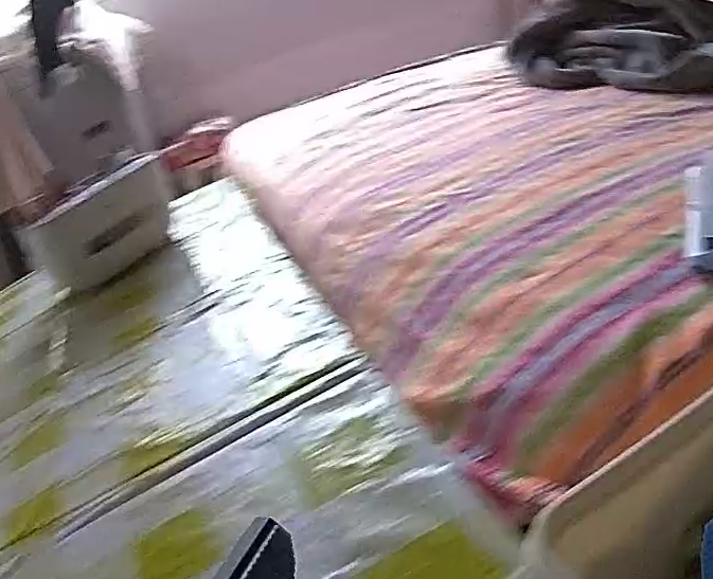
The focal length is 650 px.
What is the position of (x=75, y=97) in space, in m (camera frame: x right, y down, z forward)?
(-0.909, -0.607, 1.868)

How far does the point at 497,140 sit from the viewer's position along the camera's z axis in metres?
0.781

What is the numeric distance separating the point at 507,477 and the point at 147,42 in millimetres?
2558

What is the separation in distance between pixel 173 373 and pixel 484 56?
1.121 m

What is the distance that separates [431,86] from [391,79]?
0.895ft

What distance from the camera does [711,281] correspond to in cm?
37.7

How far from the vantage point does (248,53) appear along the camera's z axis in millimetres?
2594

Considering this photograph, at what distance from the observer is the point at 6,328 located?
0.831m

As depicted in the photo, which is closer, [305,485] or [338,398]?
[305,485]

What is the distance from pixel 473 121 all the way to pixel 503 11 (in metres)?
2.246

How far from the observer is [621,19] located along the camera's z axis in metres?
0.933

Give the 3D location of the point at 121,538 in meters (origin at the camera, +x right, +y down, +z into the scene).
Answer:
(-0.152, 0.147, 0.364)

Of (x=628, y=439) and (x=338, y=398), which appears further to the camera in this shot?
(x=338, y=398)

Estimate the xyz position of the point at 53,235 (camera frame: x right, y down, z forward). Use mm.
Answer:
(-385, -73, 756)

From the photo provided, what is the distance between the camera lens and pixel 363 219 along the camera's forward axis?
69.4 cm

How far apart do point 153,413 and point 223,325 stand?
120 mm

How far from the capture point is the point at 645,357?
0.342m

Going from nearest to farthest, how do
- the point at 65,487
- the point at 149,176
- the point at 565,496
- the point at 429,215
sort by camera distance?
the point at 565,496
the point at 65,487
the point at 429,215
the point at 149,176

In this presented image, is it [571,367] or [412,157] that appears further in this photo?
[412,157]

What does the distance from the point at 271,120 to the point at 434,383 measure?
117.2 centimetres

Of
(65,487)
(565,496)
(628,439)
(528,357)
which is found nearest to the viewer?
(565,496)

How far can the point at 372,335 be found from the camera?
0.544 metres

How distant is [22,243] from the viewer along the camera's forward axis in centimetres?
202.8
